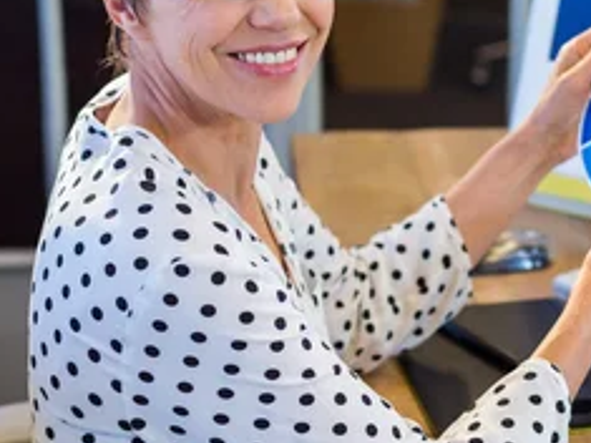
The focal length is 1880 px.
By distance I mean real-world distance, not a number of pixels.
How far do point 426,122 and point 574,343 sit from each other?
1607 mm

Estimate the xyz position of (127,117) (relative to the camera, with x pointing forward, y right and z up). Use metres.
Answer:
(1.56, -0.14, 0.09)

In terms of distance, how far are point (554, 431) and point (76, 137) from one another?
46 cm

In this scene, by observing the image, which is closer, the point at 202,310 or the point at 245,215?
the point at 202,310

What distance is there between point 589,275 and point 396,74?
1561 mm

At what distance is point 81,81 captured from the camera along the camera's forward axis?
9.77 feet

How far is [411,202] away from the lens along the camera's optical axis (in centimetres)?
218

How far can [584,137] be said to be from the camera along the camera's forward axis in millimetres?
1837

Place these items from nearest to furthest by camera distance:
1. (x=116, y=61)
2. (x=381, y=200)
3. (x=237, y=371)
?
(x=237, y=371), (x=116, y=61), (x=381, y=200)

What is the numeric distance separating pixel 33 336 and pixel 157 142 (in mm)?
179

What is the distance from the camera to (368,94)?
307 cm

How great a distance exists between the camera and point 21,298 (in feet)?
9.82

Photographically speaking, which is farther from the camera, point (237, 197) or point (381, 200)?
point (381, 200)

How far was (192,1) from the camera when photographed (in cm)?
146

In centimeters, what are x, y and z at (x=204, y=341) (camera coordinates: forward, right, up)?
(137, -7, -9)

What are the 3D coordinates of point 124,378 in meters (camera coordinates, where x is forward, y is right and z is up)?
(1.40, -0.13, -0.12)

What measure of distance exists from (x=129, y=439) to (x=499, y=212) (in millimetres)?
573

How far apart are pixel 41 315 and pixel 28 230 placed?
1.60 m

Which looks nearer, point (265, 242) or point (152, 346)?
point (152, 346)

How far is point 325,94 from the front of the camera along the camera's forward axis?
3069mm

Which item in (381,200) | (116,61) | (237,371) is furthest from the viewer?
(381,200)

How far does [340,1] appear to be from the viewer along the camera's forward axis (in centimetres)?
298

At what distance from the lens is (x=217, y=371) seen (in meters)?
1.37
